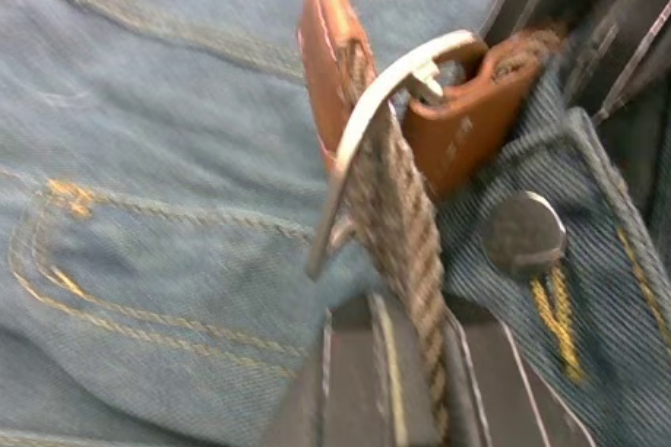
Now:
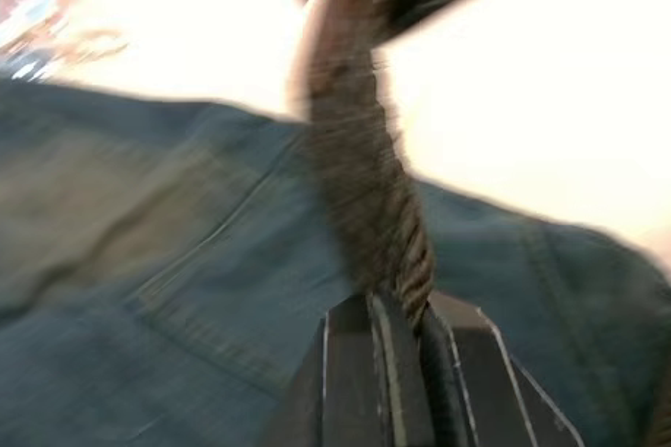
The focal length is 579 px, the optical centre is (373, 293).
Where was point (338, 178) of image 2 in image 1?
moved
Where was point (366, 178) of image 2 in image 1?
moved
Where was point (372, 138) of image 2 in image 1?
moved
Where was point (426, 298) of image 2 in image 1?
on the gripper
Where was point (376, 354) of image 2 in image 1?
on the gripper
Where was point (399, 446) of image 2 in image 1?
on the gripper
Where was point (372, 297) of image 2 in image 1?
on the gripper
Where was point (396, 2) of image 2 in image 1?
moved
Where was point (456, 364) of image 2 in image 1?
on the gripper
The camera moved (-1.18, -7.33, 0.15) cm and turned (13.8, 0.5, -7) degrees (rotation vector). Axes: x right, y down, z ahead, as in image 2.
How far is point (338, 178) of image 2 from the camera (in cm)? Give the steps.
In image 1: it moved, so can't triangulate
Depth ≈ 9.4 cm
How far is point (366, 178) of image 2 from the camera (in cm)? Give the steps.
In image 1: it moved, so can't triangulate
Depth ≈ 9.2 cm
